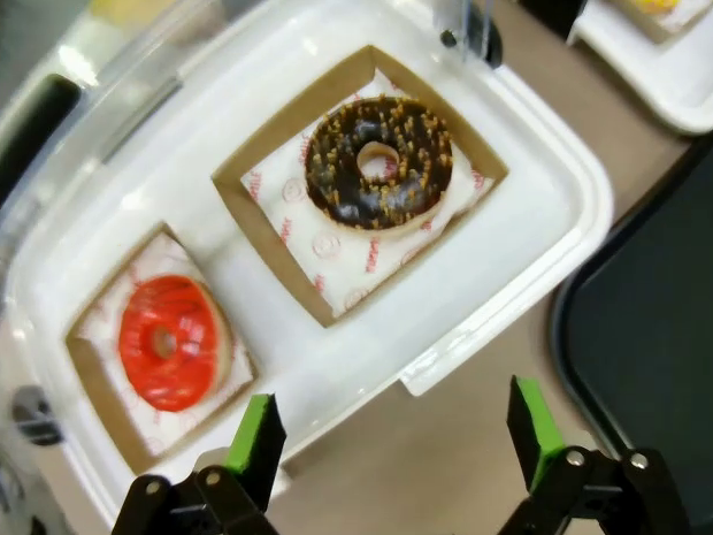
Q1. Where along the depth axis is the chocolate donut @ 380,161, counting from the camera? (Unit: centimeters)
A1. 26.0 cm

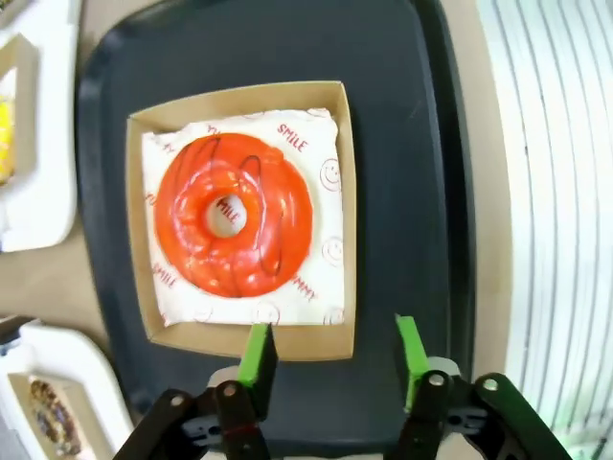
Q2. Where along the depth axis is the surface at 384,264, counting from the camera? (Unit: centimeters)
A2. 20.3 cm

